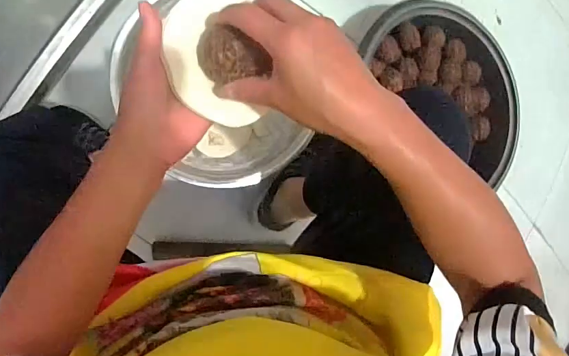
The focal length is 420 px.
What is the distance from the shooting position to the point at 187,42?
32.8cm

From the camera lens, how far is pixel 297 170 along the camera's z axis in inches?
31.68

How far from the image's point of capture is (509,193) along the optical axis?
103.5 cm

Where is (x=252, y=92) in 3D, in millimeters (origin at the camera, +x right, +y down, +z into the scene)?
(-23, -63, 306)

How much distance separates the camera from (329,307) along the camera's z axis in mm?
422

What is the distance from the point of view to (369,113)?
0.953 feet

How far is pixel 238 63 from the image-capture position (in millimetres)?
312

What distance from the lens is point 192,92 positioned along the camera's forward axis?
0.333 m

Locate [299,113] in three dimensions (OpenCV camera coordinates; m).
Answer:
(0.011, -0.045, 0.293)

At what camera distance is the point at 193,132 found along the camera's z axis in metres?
0.341

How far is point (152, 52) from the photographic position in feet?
0.949
